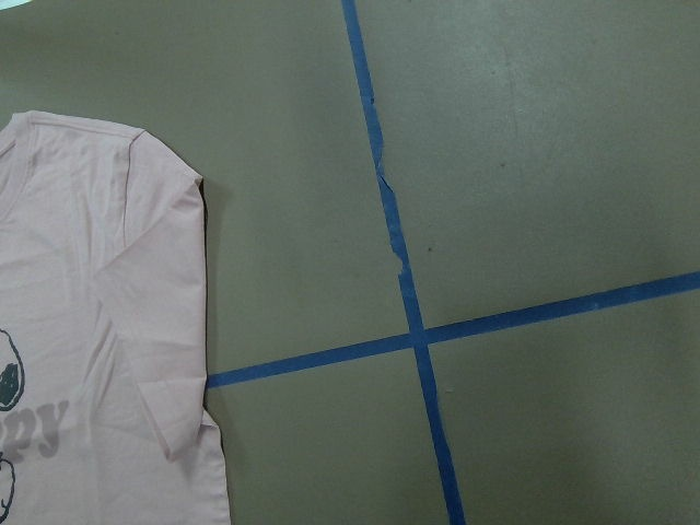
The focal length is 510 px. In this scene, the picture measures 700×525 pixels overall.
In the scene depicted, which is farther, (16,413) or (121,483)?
(16,413)

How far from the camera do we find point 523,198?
0.333 meters

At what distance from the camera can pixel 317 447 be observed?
13.90 inches

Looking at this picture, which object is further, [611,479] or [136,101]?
[136,101]

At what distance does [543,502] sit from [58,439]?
1.237 ft

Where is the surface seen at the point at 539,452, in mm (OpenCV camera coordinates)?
(116, 118, 311)

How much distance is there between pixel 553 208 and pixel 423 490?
0.660 ft

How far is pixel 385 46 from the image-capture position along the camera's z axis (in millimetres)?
378

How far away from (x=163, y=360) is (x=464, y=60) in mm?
314

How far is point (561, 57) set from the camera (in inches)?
13.28

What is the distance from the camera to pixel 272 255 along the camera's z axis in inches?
15.13

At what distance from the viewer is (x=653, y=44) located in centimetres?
32.1

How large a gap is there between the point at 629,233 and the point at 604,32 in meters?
0.135

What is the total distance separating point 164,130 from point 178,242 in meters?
0.102

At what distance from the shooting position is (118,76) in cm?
45.5

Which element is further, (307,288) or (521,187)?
(307,288)

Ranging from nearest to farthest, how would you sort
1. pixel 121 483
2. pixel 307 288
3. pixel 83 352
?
pixel 307 288 → pixel 121 483 → pixel 83 352

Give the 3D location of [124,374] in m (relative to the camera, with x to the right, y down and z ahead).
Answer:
(-0.184, 0.092, 0.410)

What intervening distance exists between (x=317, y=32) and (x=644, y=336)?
0.317 meters

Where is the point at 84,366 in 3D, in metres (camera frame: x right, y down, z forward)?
(-0.223, 0.089, 0.422)

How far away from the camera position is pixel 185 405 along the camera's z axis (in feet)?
1.220

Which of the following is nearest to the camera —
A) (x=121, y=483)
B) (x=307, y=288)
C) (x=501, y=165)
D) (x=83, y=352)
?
(x=501, y=165)

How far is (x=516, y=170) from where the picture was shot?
33.7cm
